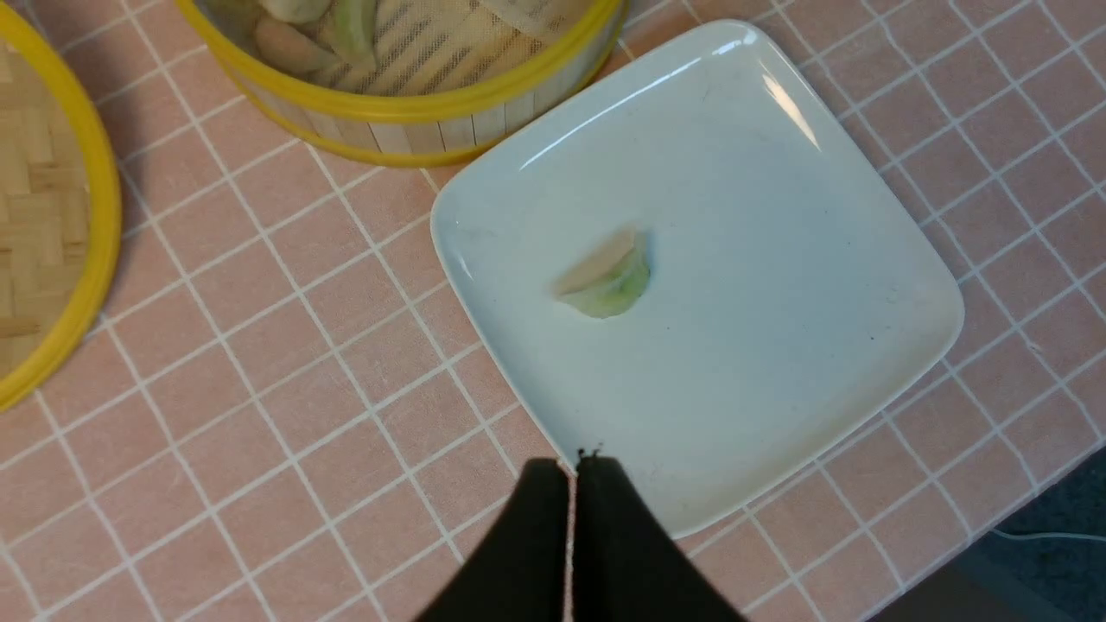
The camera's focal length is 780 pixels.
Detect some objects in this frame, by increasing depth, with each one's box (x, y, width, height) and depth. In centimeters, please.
bamboo steamer basket: [176, 0, 452, 167]; 40.8 cm
bamboo steamer basket: [0, 3, 121, 410]; 42.2 cm
green dumpling: [553, 228, 98, 91]; 42.3 cm
white square plate: [432, 21, 531, 515]; 44.4 cm

